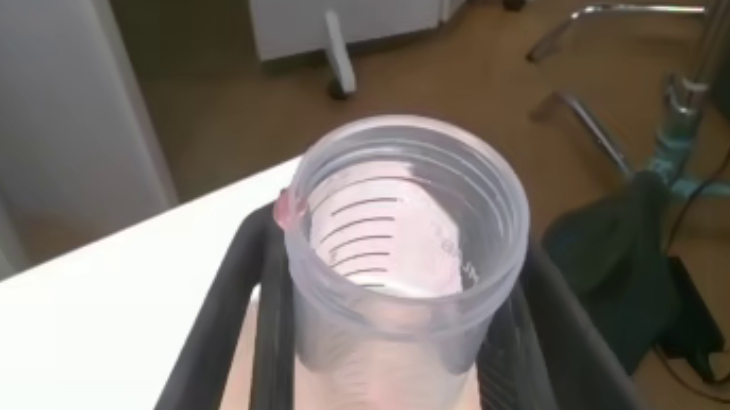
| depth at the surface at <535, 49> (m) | 1.478 |
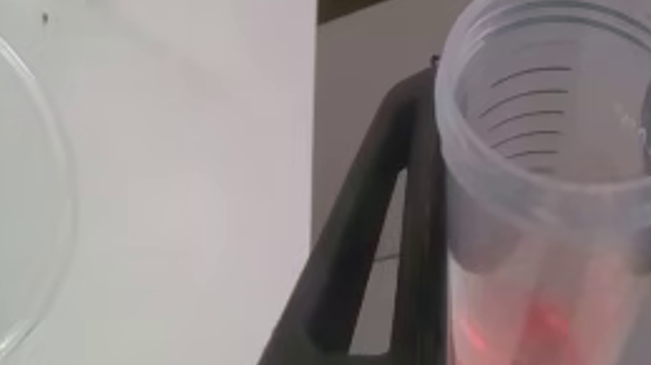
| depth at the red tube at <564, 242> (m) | 0.096 |
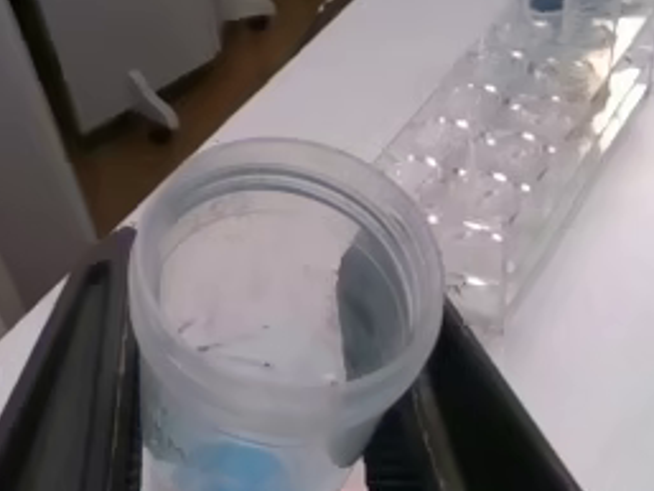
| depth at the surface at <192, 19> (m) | 1.889 |
